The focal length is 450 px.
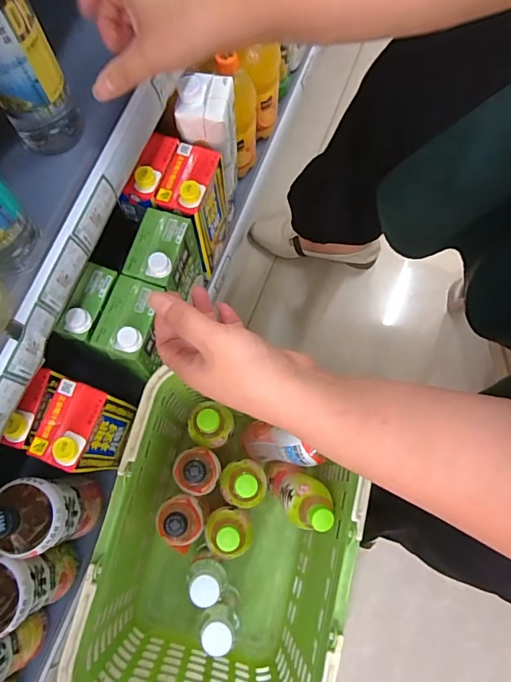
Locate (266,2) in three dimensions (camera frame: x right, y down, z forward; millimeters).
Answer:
(7, -223, 308)

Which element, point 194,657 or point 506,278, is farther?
point 194,657

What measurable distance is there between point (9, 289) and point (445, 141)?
405mm

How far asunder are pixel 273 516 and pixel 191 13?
2.274 feet

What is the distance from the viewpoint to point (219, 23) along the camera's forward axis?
1.037ft

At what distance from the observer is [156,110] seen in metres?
0.45

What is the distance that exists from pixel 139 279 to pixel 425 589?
673mm

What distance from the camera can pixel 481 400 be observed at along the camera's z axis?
11.48 inches

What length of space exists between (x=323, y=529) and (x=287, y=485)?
0.09 metres

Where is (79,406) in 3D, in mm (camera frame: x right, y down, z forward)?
(-194, 73, 485)

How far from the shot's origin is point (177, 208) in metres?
0.56

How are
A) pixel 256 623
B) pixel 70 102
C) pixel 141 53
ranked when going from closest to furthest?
pixel 141 53, pixel 70 102, pixel 256 623

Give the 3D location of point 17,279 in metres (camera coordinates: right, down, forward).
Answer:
(-0.195, -0.050, 0.363)

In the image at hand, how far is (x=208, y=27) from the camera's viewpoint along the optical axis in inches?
12.50

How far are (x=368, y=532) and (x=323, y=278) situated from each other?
1.632 feet

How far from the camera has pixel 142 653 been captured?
0.62m

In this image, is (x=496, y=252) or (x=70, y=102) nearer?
(x=70, y=102)

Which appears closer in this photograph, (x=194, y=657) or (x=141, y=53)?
(x=141, y=53)

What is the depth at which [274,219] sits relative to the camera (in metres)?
0.88

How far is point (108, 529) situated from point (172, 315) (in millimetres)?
347

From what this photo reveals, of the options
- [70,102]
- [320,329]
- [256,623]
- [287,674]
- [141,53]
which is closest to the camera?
[141,53]

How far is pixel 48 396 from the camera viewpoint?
1.669 feet

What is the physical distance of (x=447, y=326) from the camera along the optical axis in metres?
0.86
